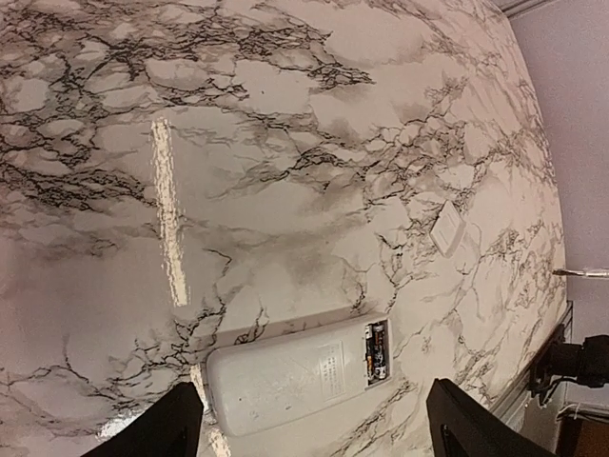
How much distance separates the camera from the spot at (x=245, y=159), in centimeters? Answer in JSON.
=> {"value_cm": 18.8}
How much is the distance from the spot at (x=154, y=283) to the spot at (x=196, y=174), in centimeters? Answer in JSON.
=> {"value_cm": 6.4}
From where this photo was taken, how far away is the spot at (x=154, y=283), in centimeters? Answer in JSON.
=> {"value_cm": 15.5}
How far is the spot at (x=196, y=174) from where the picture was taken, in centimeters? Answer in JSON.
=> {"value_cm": 17.1}
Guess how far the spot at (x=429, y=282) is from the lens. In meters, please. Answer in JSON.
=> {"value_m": 0.269}
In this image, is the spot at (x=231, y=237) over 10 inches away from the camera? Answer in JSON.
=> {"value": false}
